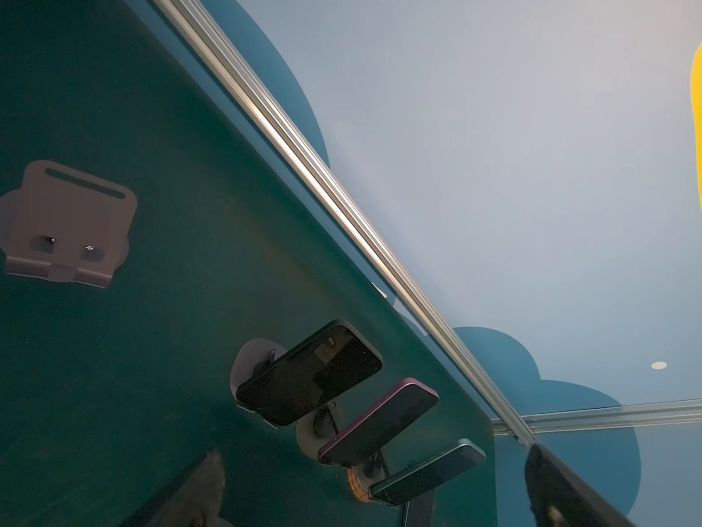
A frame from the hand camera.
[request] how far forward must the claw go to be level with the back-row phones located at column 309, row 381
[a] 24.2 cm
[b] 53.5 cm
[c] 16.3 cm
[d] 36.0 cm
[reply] [c]
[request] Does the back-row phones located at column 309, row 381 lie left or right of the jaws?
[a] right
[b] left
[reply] [b]
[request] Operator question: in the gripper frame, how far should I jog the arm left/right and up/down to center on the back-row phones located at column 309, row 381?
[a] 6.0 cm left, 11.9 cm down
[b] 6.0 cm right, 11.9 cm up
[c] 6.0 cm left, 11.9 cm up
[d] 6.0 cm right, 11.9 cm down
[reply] [a]
